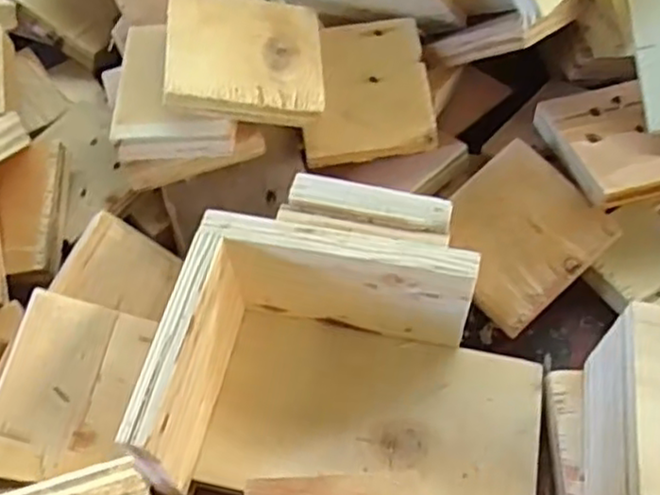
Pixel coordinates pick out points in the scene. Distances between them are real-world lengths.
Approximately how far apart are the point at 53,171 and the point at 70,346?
12.9 centimetres

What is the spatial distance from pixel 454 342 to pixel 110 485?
0.235m

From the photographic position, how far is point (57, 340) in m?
0.346

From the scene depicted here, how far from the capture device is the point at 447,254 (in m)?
0.340

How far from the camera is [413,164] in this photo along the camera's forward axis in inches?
17.49

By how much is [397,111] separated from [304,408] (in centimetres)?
19.2

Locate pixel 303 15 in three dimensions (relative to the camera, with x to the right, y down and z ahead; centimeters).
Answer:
(-1.6, -14.3, 42.5)

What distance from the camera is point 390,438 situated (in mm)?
369

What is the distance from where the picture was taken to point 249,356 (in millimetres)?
397

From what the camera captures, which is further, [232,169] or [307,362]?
[232,169]

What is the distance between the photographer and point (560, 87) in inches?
19.20

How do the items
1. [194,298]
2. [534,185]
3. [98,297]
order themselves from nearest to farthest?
[194,298], [98,297], [534,185]

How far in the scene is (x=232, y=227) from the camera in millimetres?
354

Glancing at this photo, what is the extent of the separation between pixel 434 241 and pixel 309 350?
4.00 inches

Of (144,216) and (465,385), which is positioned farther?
(144,216)

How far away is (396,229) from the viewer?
358mm

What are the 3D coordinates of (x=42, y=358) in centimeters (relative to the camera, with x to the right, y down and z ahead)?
(-14.4, 5.6, 34.3)

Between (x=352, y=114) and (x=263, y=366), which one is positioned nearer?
(x=263, y=366)

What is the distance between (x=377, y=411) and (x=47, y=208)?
230mm

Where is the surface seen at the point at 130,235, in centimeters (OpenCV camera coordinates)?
(-11.5, -0.7, 39.6)

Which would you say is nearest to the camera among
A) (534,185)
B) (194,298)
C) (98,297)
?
(194,298)

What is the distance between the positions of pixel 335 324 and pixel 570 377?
134 mm

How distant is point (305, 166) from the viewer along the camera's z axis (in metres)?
0.440
